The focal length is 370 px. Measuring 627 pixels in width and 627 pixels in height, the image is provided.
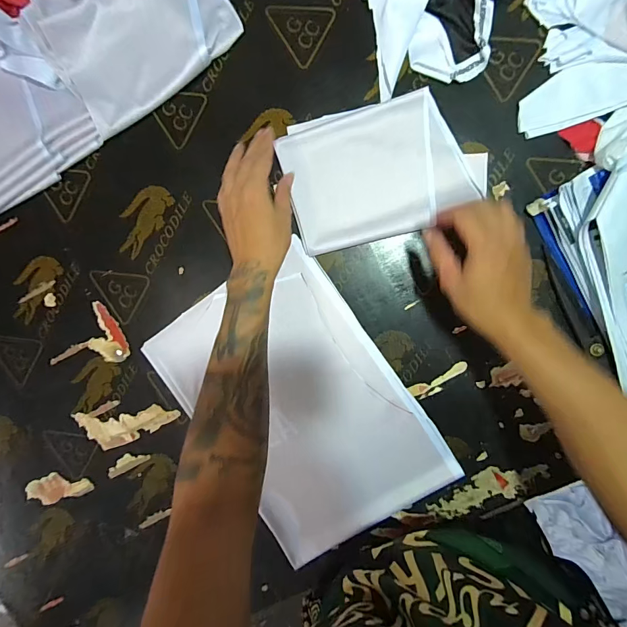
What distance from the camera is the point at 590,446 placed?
1.082 feet

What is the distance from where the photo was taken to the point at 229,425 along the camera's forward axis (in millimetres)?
355

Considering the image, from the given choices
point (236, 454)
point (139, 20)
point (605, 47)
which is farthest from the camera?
point (139, 20)

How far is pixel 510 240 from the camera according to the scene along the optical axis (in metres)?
0.36

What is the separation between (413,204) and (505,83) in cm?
18.5

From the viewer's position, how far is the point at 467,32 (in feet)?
1.50

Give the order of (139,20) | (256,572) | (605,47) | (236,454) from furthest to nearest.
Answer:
(256,572) → (139,20) → (605,47) → (236,454)

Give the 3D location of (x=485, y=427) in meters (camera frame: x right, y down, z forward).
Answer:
(0.238, 0.158, 0.515)

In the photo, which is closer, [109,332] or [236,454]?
[236,454]

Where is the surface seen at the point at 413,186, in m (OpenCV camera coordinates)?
(0.131, -0.166, 0.487)

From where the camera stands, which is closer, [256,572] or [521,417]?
[521,417]

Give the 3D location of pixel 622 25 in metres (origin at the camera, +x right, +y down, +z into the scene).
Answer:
(0.345, -0.322, 0.417)

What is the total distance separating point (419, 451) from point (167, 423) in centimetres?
36.8

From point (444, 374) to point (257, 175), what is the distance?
354mm

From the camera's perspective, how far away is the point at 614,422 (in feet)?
1.06

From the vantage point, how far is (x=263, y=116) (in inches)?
19.51

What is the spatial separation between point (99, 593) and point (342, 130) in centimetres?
79.7

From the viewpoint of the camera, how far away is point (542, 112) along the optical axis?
0.46 metres

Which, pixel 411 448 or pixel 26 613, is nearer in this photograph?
pixel 411 448

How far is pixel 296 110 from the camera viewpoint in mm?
499

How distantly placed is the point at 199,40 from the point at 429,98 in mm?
301

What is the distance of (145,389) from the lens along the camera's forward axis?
554 millimetres

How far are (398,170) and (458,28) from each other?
0.585 feet
